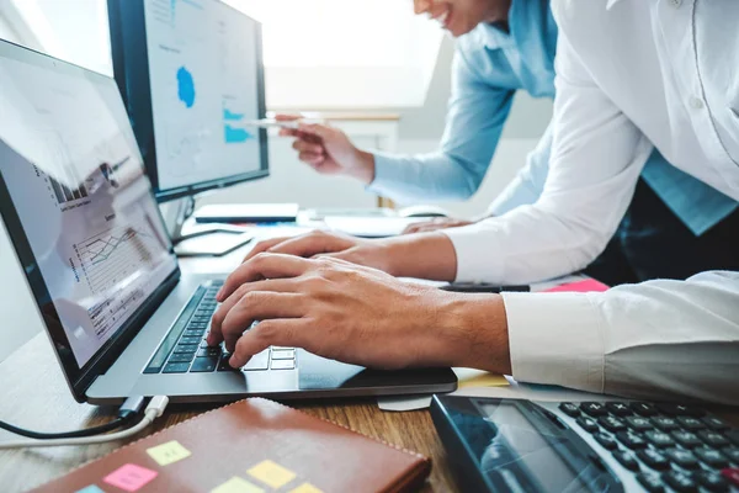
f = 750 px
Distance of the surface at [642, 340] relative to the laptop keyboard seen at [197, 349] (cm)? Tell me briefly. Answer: It's about 41 cm.
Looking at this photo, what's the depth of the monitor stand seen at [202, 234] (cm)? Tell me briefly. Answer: Estimated at 131 cm.
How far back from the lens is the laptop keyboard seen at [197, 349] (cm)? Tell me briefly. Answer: 70 cm, roughly.
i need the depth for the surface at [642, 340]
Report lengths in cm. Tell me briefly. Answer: Looks like 66 cm.
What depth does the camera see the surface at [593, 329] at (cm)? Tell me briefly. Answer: 68 cm.
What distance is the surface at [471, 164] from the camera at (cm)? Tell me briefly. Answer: 181 cm, roughly.
